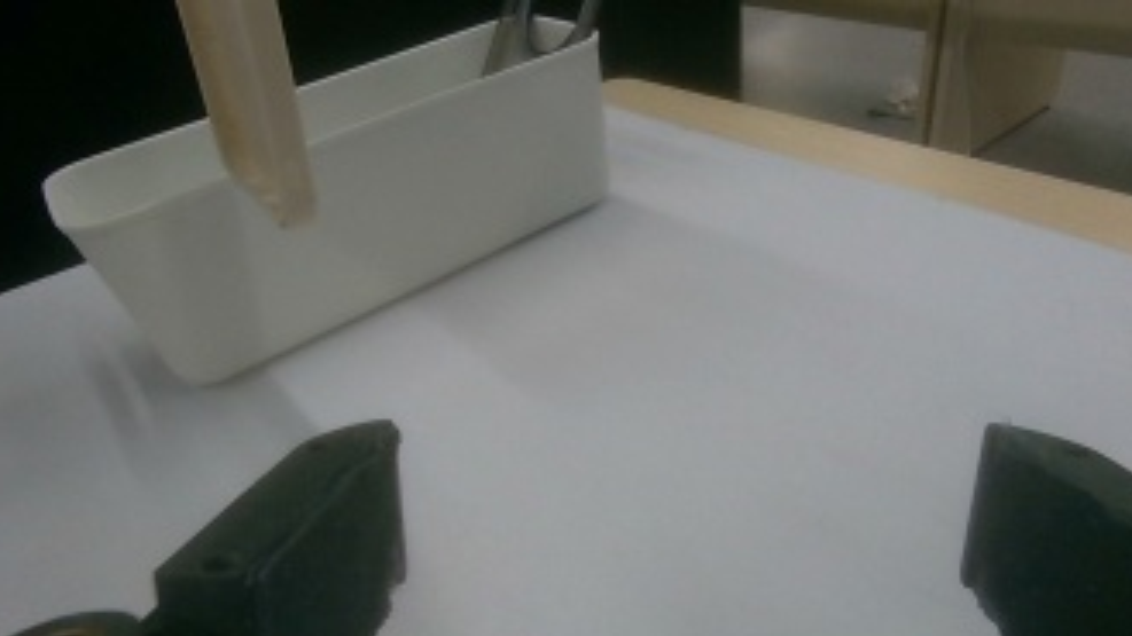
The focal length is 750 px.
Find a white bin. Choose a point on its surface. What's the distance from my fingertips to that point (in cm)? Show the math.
Where the fingertips would meet: at (673, 456), depth ≈ 11.2 cm
White bin: at (369, 187), depth ≈ 36.1 cm
Forward = object depth − fingertip depth = 36.1 − 11.2 = 24.9 cm
Right of the fingertips ≈ -12.7 cm
Down from the fingertips ≈ -11.5 cm
Total distance = √(forward² + right² + down²) = √(24.9² + (-12.7)² + (-11.5)²) = 30.2 cm
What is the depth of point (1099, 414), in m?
0.273
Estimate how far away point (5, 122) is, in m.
0.674
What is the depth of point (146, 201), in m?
0.384
